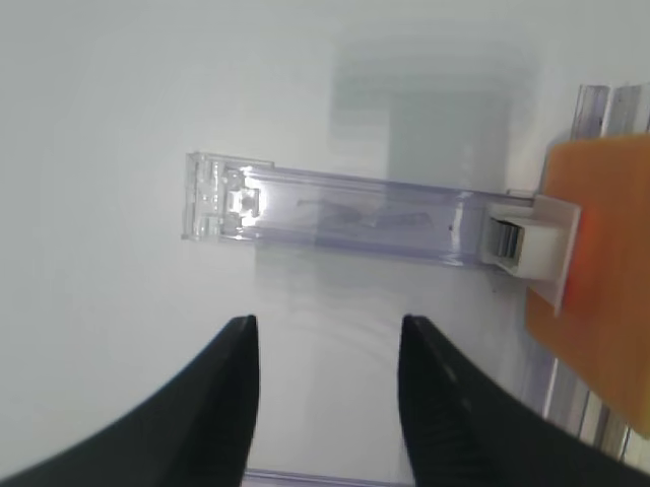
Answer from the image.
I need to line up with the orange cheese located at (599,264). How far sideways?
right 3.4 inches
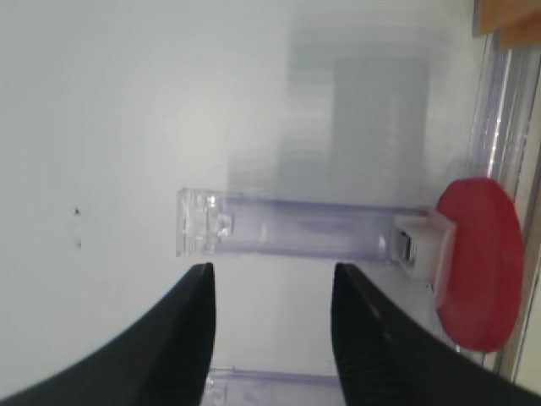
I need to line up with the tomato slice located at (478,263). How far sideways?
right 3.5 inches
